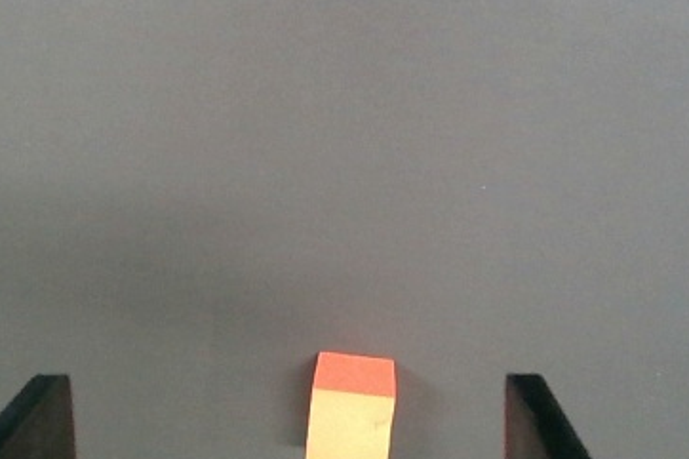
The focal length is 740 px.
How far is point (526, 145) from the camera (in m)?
0.552
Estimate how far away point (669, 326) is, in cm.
56.5
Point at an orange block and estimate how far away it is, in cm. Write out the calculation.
Pixel: (354, 412)
Edges: (309, 408), (392, 419)
Apparent span = √((392 − 309)² + (419 − 408)²) = 84 px
Real span ≈ 6.1 cm
Depth = focal length × real span ÷ apparent span = 740 × 6.1 ÷ 84 = 53.7 cm
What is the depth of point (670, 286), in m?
0.560
